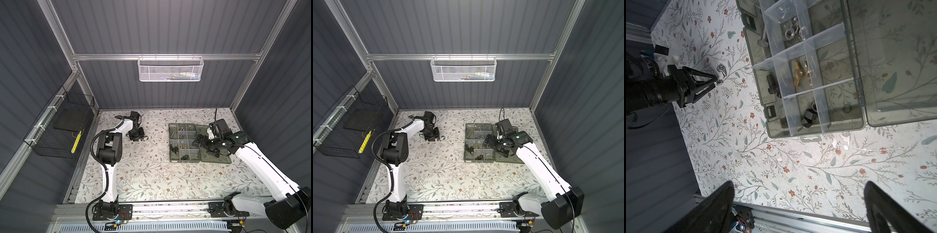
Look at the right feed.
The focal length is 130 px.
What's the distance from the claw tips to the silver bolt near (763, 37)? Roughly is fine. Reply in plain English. Measured at the fingertips, my distance to the silver bolt near (763, 37) is 297 mm.
